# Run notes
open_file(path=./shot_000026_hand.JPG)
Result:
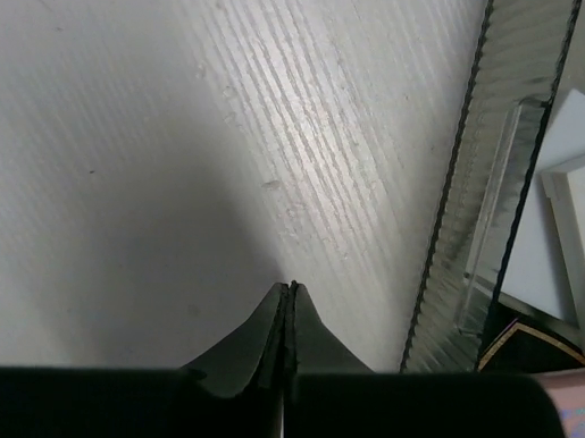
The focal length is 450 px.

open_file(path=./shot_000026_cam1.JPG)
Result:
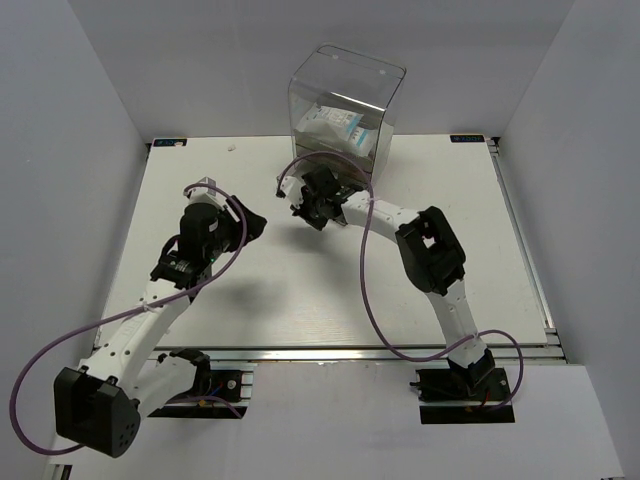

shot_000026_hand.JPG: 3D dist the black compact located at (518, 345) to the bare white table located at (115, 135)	16.4 centimetres
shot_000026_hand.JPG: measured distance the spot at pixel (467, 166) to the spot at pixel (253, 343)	10.6 centimetres
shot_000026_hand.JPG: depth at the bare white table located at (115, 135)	15.3 centimetres
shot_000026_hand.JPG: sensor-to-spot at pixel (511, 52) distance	14.0 centimetres
